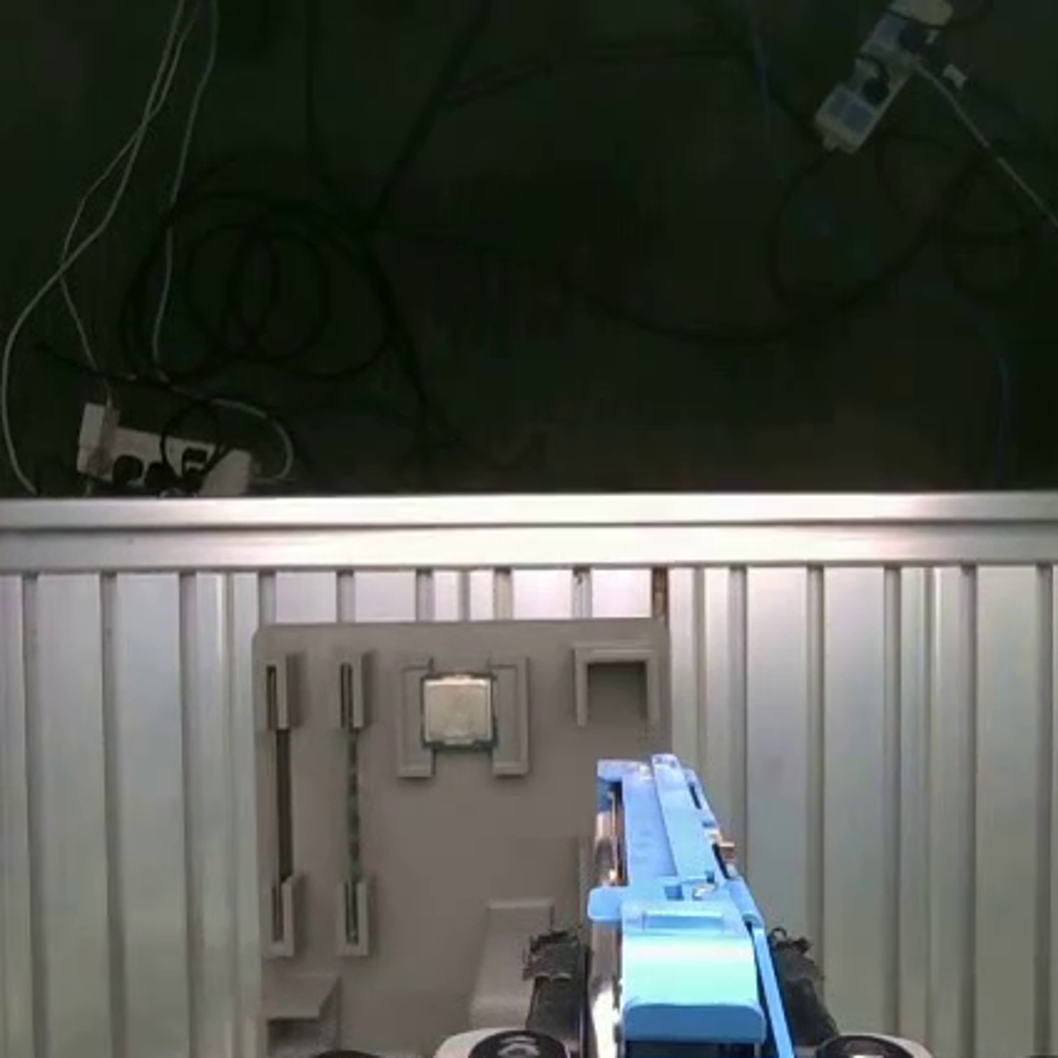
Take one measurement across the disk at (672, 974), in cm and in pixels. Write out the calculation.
Physical span: about 2.6 cm
Edges: (591, 974), (780, 974)
Span in pixels = 780 - 591 = 189 px
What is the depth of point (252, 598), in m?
0.496
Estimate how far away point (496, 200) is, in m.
1.310
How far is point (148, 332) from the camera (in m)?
1.311
